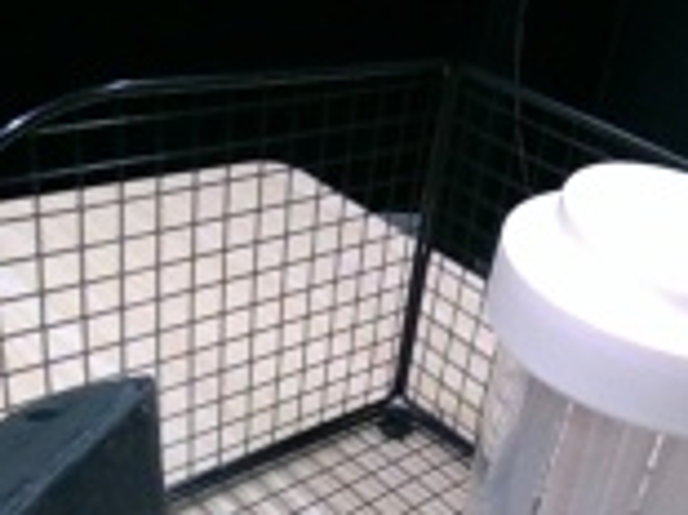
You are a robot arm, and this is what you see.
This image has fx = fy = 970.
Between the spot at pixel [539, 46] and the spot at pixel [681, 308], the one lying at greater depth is the spot at pixel [539, 46].
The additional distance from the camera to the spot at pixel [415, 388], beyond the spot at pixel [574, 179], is 0.242 metres.
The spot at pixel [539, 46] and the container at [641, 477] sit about 1.493 metres from each other.
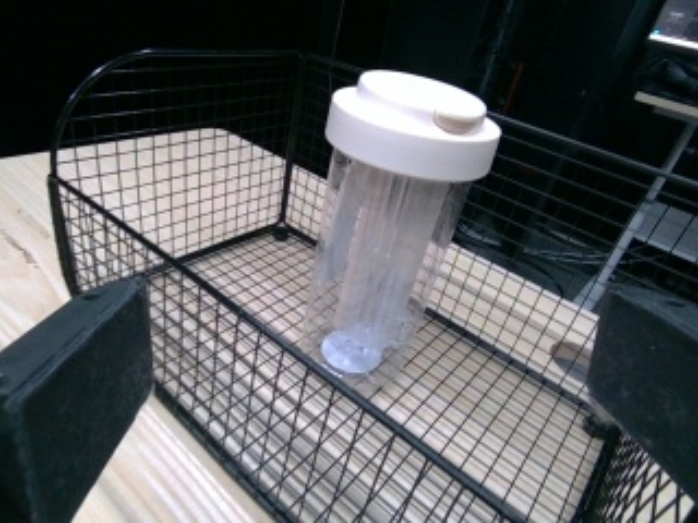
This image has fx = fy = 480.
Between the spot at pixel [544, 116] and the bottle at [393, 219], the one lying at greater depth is the spot at pixel [544, 116].
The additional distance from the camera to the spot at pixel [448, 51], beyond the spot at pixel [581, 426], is 1.167 metres.
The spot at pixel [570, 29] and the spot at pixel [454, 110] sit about 1.478 metres from each other.
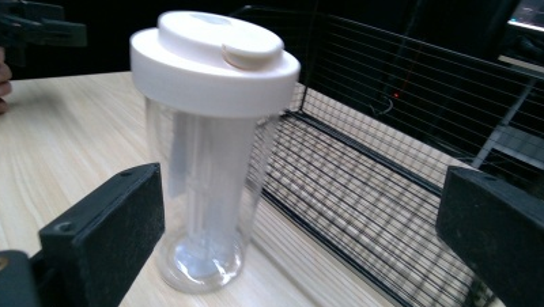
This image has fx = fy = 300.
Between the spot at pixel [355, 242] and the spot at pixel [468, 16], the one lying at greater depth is the spot at pixel [468, 16].
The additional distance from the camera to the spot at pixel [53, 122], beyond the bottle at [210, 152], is 0.211 metres.
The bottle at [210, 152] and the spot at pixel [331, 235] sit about 0.186 metres from each other.
